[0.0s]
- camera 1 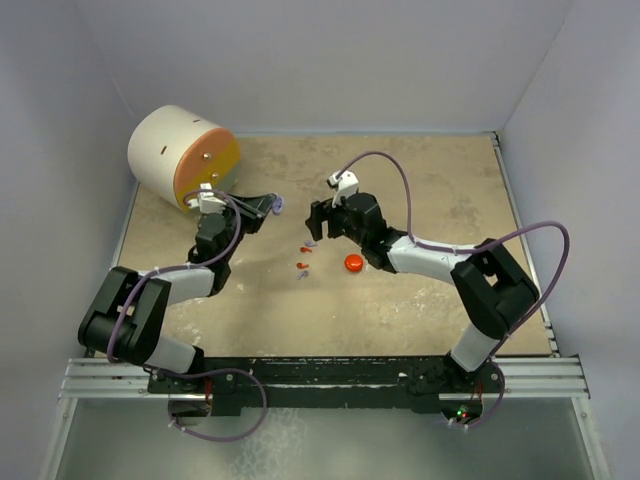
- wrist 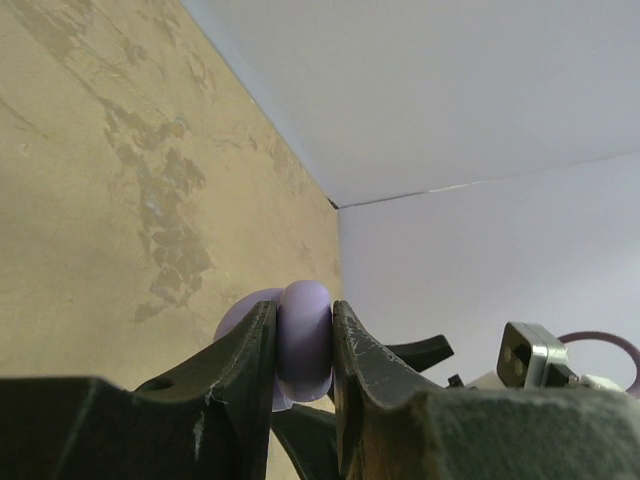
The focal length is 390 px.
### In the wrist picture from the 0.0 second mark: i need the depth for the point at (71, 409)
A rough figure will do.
32 millimetres

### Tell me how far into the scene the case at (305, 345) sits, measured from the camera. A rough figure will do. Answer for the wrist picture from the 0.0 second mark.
132 millimetres

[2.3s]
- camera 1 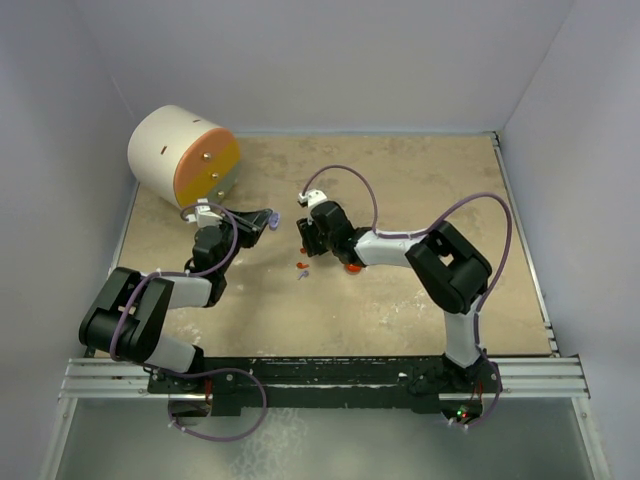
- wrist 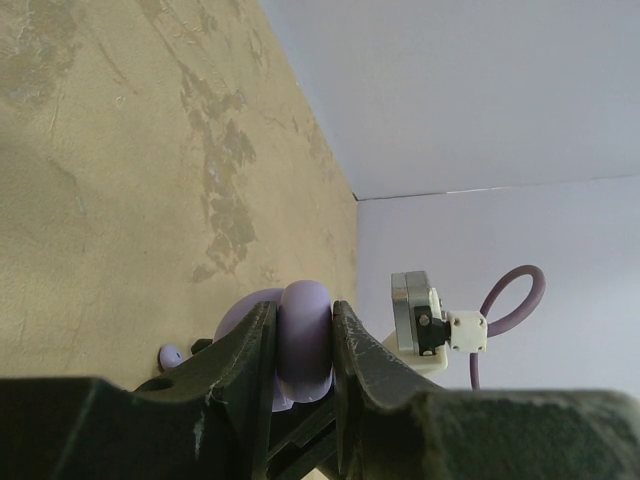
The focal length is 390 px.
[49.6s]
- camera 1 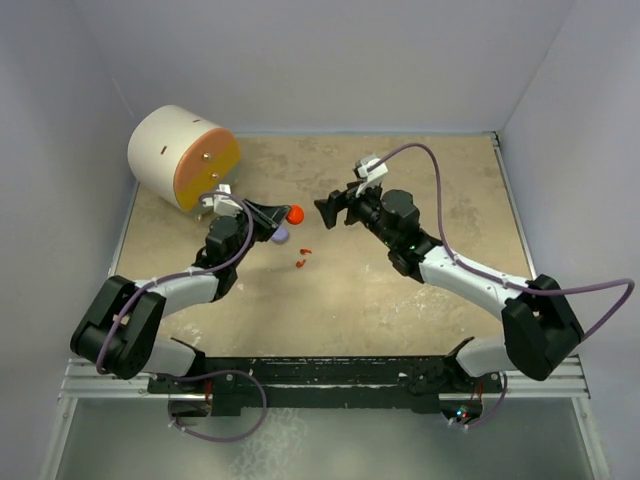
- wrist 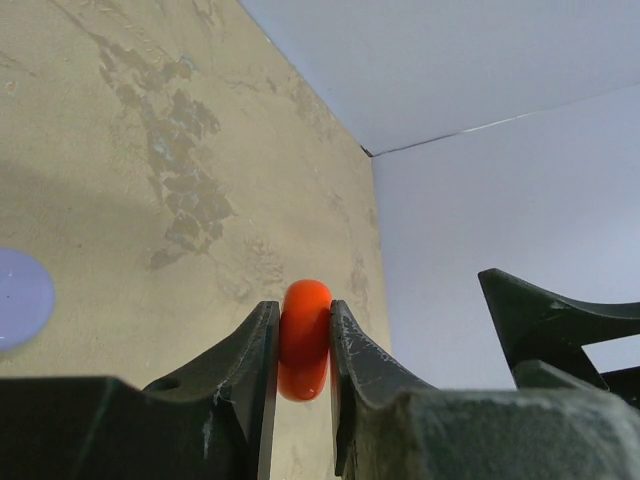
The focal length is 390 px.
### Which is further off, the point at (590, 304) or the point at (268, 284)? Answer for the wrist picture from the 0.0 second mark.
the point at (590, 304)

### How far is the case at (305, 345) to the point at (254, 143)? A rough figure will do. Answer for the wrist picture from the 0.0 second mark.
450 millimetres

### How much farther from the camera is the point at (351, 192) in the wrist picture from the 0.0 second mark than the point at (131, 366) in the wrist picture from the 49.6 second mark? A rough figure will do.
643 millimetres

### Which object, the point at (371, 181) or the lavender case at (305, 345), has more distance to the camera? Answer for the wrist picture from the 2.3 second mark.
the point at (371, 181)

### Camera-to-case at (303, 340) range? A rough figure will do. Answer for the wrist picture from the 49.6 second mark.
140 millimetres

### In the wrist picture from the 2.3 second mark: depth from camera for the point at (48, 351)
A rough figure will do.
185 millimetres

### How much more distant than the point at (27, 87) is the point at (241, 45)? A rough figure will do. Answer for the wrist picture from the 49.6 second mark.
228 millimetres

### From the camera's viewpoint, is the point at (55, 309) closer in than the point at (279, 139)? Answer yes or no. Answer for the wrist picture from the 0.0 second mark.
yes

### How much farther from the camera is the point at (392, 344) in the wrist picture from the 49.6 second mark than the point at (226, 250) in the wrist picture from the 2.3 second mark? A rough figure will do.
440 millimetres

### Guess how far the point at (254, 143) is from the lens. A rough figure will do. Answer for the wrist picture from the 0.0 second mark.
537 millimetres

